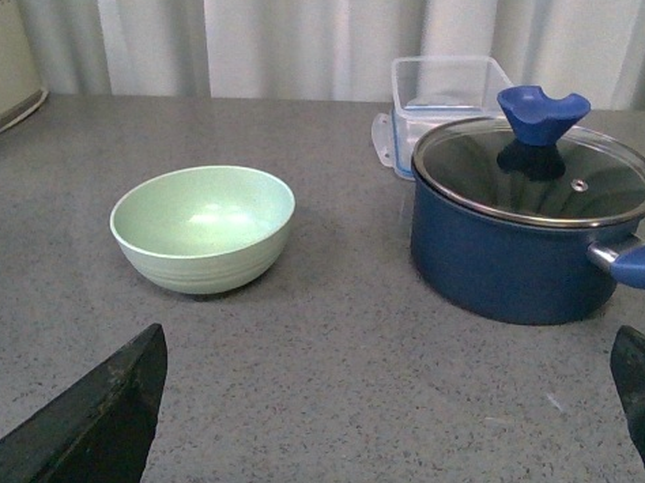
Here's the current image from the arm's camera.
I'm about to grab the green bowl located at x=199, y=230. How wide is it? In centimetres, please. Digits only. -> 12.4
